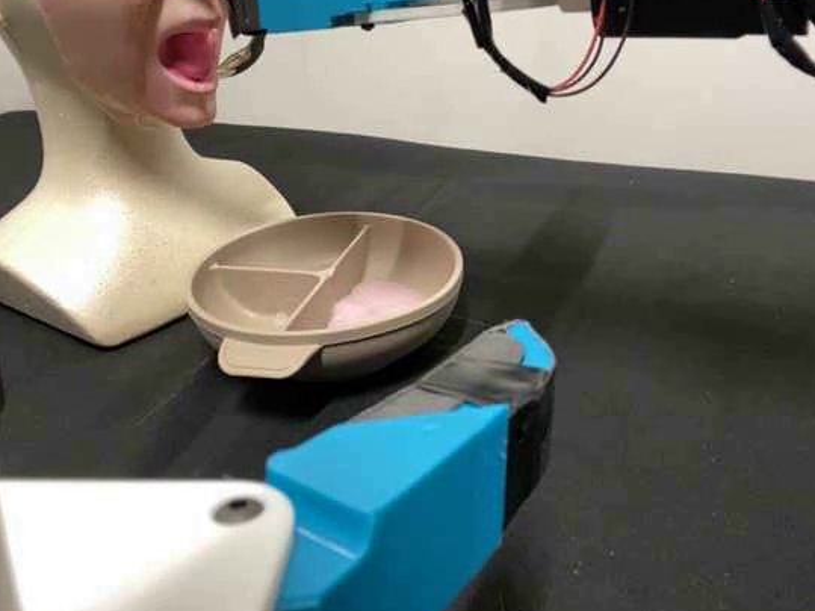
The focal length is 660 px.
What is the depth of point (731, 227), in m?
0.517
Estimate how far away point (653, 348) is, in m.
0.390
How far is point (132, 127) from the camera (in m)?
0.439
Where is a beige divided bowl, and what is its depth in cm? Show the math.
Location: (263, 294)
Edges: (189, 296), (457, 296)
Apparent size = 457 − 189 = 268 px
Physical size ≈ 16.0 cm
Depth = focal length × physical size / apparent size = 660 × 16.0 / 268 = 39.4 cm
